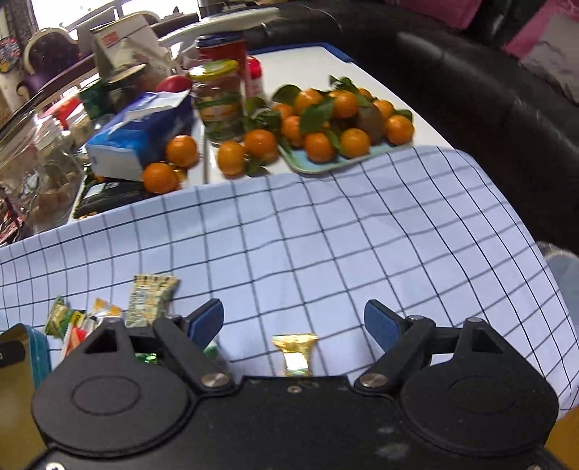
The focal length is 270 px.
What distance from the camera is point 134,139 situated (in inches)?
10.79

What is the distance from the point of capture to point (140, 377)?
0.050 m

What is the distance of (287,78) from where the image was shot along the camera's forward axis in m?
0.525

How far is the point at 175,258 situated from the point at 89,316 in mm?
122

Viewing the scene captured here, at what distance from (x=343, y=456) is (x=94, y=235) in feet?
1.120

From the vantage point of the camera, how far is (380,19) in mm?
723

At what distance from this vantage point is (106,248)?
266 millimetres

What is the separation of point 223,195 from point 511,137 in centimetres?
61.7

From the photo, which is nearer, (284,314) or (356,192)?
(284,314)

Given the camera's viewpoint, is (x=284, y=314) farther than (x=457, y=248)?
No

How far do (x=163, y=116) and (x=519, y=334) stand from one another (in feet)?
1.653

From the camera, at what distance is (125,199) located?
0.961ft

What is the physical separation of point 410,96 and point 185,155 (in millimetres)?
753

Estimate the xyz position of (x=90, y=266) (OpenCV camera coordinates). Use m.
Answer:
(-0.253, 0.035, 0.259)

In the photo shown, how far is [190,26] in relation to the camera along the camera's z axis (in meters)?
0.280

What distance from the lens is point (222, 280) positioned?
0.252 m

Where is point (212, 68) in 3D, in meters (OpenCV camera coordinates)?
(-0.111, -0.224, 0.293)

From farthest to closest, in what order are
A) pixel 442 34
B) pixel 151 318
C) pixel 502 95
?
pixel 442 34, pixel 502 95, pixel 151 318

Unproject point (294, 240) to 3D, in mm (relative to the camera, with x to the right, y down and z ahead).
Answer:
(-3, 2, 272)

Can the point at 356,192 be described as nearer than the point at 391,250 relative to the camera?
No

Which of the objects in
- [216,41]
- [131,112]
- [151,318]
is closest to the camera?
[151,318]

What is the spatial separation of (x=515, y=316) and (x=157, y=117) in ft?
1.617

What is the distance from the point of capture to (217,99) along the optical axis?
0.312 meters
